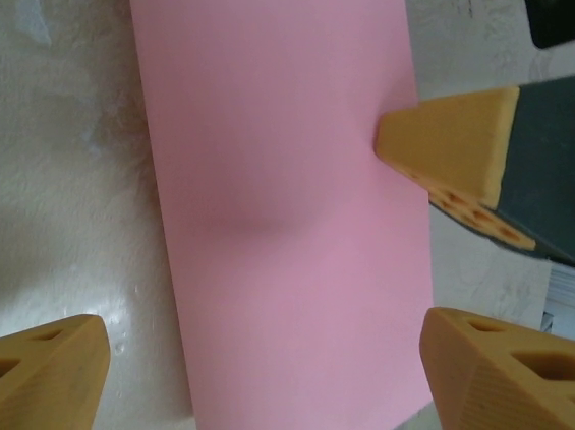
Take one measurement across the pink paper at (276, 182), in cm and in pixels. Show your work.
Physical size ~ 7.7 cm
Edges: (160, 196), (390, 170)
Size in the image = sqrt((390 - 160)**2 + (196 - 170)**2) = 231 px
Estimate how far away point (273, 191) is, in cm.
11.6
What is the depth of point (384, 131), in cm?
13.1
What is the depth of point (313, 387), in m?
0.133
